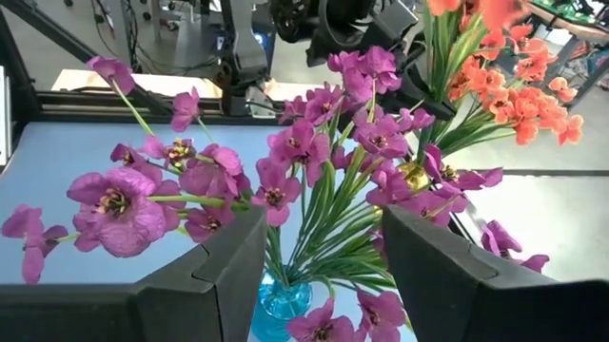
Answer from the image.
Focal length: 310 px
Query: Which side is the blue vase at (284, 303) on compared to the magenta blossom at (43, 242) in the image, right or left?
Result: right
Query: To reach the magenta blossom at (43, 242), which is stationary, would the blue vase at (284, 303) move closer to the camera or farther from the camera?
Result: closer
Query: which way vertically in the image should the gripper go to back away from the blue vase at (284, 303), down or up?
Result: up
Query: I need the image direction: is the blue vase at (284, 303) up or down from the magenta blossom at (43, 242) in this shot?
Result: down
